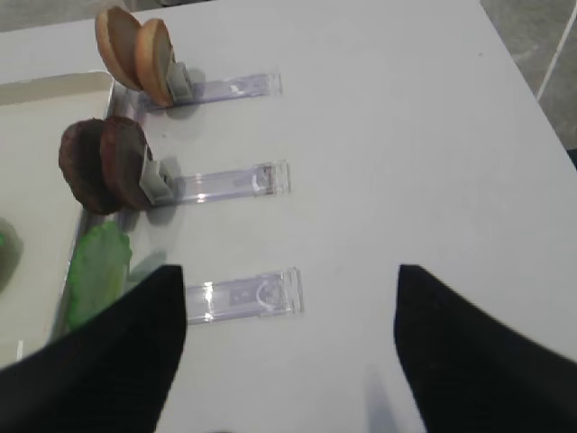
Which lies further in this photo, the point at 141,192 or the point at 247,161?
the point at 247,161

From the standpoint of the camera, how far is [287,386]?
1.099 feet

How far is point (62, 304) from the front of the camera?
14.68 inches

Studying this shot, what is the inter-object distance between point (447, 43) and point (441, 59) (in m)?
0.031

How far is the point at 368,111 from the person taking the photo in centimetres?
49.0

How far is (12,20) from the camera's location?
6.615 ft

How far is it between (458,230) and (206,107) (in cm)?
31.3

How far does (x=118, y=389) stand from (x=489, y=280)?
34.6 centimetres

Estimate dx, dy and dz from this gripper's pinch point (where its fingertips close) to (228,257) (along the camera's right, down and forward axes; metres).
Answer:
(-0.057, 0.025, 0.282)

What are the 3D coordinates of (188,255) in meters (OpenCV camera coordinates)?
(-0.095, 0.050, 0.410)

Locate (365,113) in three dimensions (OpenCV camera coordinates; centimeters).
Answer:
(8.3, -9.9, 48.9)

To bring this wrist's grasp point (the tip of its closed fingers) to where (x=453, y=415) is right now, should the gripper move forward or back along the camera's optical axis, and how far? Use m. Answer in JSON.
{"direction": "back", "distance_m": 0.037}

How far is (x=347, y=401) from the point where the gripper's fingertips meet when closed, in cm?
23.8

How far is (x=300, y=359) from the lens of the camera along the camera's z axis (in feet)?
1.130

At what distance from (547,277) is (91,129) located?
409mm

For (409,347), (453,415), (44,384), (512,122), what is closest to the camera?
(44,384)

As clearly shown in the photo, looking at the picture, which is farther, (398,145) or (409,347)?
(398,145)

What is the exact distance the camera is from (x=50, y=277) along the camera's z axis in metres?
0.412

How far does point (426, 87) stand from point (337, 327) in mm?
297

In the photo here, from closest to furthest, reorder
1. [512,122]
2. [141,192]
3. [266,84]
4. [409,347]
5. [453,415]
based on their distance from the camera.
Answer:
1. [453,415]
2. [409,347]
3. [141,192]
4. [512,122]
5. [266,84]

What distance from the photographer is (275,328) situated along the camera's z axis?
1.185 ft

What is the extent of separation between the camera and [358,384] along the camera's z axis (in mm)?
329

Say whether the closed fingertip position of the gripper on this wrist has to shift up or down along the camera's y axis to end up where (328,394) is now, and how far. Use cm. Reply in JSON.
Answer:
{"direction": "down", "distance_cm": 11.7}

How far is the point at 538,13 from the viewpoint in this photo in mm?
1849

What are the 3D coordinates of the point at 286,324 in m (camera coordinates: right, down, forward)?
(-0.004, 0.100, 0.362)

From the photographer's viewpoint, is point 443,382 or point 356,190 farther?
point 356,190
